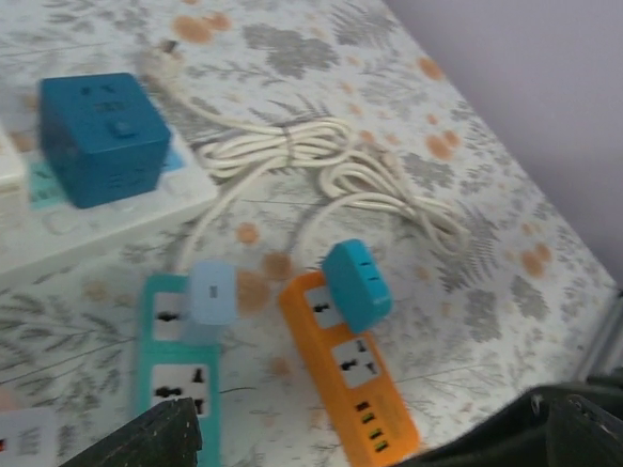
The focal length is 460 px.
Q: Report fingertip-to-white strip near (46, 230) range.
A) 0.286 meters
B) 0.445 meters
C) 0.184 meters
D) 0.693 meters
A: A
